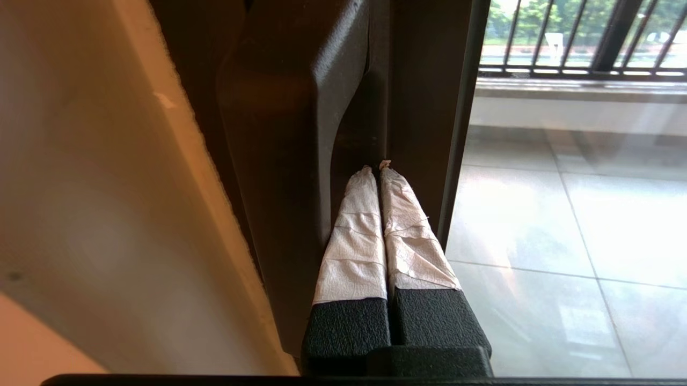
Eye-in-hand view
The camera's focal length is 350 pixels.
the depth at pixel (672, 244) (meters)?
The depth is 1.175 m.
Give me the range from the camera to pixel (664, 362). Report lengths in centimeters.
The depth is 95.1 cm.
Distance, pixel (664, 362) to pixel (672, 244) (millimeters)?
About 436 mm apart.
